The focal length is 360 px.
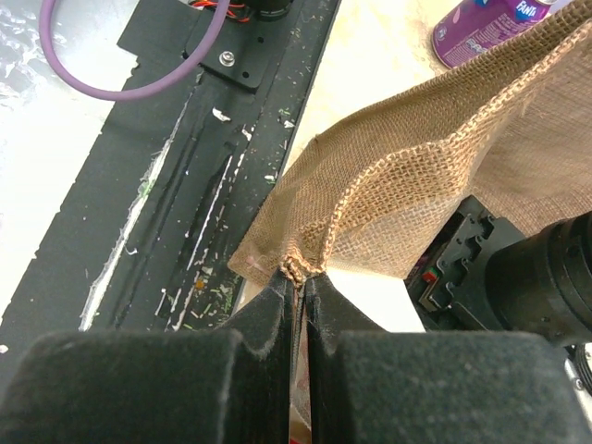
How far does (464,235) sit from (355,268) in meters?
0.07

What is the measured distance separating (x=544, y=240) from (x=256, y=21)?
30.3 centimetres

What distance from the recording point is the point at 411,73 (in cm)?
40.8

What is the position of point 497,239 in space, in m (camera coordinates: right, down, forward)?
(0.113, 0.007, 0.208)

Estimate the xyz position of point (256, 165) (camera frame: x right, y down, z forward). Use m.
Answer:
(-0.041, -0.056, 0.331)

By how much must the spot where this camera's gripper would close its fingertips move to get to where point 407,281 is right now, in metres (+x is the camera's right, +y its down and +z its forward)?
(0.059, 0.014, 0.051)

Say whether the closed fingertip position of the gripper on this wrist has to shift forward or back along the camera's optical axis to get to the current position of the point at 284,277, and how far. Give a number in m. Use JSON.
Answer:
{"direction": "back", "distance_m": 0.030}

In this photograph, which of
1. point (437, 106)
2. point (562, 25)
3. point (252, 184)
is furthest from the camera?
point (252, 184)

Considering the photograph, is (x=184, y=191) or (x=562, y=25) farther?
(x=184, y=191)

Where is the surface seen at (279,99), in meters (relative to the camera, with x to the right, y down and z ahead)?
(-0.022, -0.123, 0.351)

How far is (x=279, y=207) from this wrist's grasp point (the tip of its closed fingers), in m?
0.14

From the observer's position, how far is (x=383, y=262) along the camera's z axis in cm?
17.4

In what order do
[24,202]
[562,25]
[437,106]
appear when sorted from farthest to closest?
1. [24,202]
2. [437,106]
3. [562,25]

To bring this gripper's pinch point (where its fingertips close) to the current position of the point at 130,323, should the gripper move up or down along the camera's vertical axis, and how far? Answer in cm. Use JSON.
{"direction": "down", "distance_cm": 5.6}

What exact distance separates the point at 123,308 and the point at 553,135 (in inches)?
11.99

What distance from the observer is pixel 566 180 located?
0.807 ft

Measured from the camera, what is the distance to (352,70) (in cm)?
38.1

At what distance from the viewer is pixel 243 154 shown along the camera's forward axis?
1.067ft

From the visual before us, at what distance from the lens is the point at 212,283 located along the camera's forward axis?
29.9 cm

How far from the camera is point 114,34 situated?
0.29 metres

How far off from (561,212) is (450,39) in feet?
0.77

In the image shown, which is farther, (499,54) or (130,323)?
(130,323)

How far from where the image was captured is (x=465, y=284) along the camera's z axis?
0.19 meters

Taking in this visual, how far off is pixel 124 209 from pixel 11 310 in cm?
9.7

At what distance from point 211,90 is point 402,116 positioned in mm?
189

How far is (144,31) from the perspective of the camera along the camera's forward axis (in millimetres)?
300

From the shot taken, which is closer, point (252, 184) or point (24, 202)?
point (24, 202)
